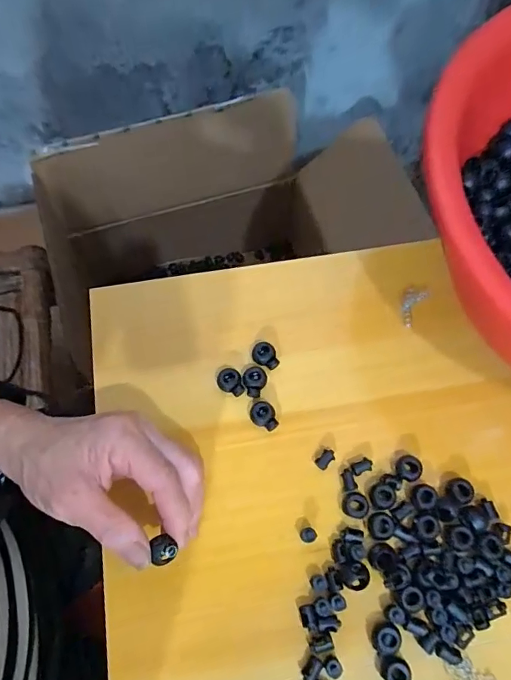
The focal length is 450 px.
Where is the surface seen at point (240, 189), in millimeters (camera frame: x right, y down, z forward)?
(-26, -256, 810)

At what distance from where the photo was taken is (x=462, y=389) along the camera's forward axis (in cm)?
33.5

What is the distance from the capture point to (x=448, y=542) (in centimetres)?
28.4

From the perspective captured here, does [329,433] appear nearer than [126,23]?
Yes

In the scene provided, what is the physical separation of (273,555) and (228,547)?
30mm

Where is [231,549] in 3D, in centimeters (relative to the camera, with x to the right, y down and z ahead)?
(-1.6, 14.0, 29.1)

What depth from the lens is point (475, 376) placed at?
13.29 inches

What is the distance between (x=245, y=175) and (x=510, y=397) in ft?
1.948

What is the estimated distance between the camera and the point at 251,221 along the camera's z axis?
84.6 centimetres

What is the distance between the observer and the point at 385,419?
329mm

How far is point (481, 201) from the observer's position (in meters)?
0.356

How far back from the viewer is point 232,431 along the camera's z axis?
0.325 metres

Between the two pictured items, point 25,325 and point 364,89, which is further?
point 364,89

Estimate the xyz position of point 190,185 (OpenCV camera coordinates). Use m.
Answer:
(-0.110, -0.255, 0.786)

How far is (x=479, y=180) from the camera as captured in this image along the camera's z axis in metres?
0.357

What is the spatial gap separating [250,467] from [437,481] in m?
0.132

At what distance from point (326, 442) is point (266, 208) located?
597mm

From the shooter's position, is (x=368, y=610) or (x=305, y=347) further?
(x=305, y=347)

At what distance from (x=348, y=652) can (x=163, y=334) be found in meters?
0.254

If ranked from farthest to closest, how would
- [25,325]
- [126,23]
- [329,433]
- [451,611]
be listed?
[126,23] > [25,325] > [329,433] > [451,611]

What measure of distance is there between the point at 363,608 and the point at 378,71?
0.890 m

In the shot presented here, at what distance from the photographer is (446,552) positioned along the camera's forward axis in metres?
0.282

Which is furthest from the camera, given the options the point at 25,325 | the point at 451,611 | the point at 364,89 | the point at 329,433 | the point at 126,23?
the point at 364,89
